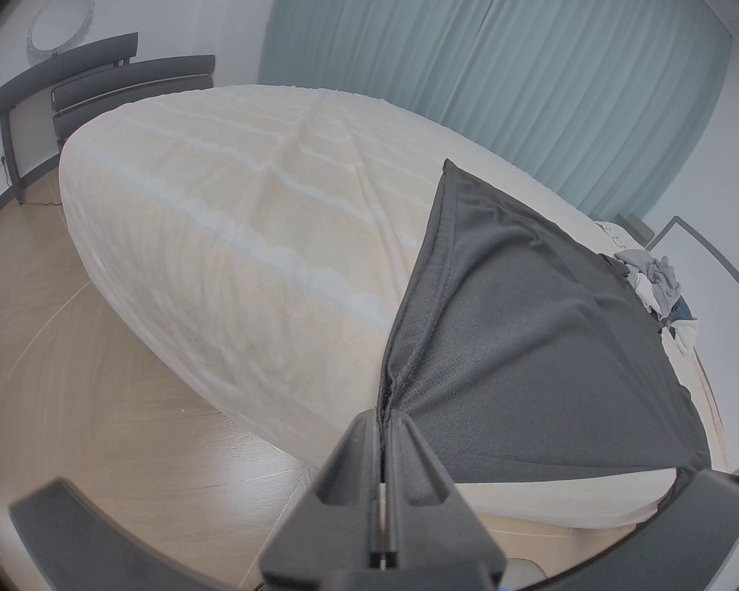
What's the range from the camera to the spot at (282, 119), in inches? Return JSON. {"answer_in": 11.7}
Measure the spot at (282, 119) to the spot at (301, 417), straight line. (in inches) Return JSON. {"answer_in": 15.7}
What's the z-distance of the spot at (364, 330) from the camera, in inches? Return JSON. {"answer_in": 4.7}
